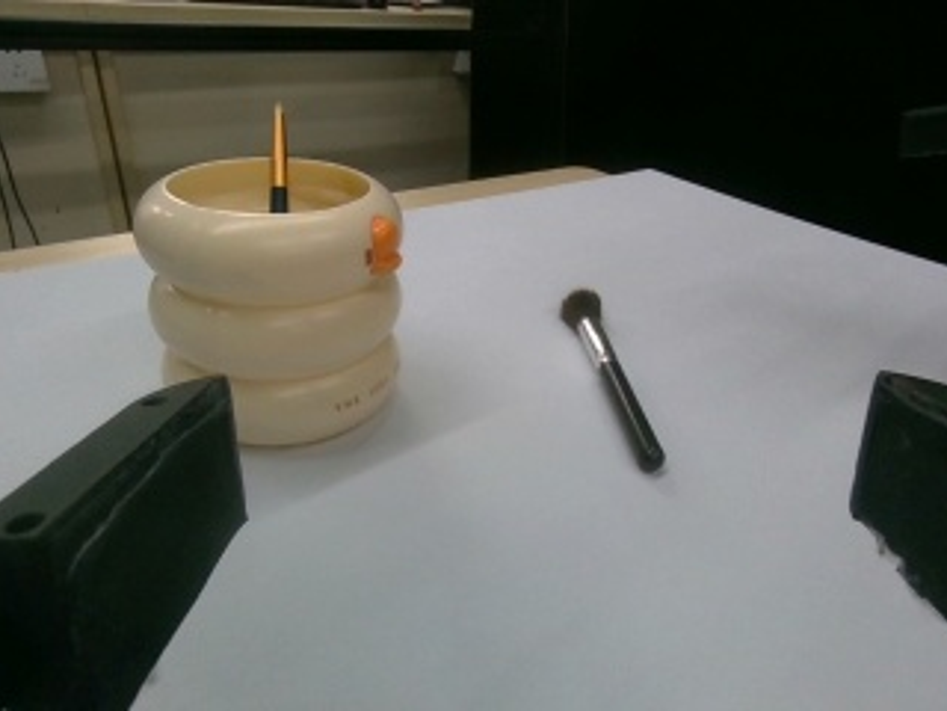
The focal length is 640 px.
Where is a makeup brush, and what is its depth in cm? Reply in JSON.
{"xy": [614, 383], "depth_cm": 31.5}
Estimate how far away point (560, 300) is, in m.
0.413
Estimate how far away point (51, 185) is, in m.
1.296
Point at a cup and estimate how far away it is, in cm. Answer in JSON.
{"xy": [270, 297], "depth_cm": 22.9}
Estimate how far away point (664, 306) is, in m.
0.416
